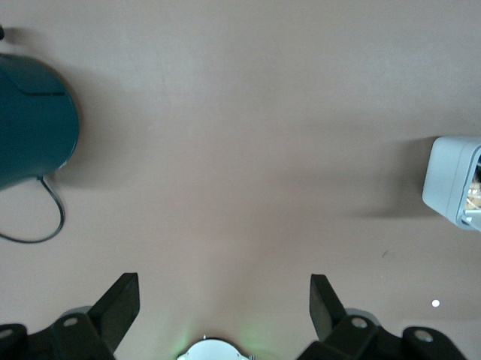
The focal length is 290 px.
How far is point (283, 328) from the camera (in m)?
0.714
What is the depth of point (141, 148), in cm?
59.0
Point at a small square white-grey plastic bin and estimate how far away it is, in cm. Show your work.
Pixel: (455, 160)
Opposite edges: (451, 137), (451, 221)
Apparent span = 221 - 137 = 84 px
True span: about 15.2 cm
Distance from the camera = focal length * true span / apparent span = 290 * 15.2 / 84 = 52.5 cm
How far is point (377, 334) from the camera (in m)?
0.100
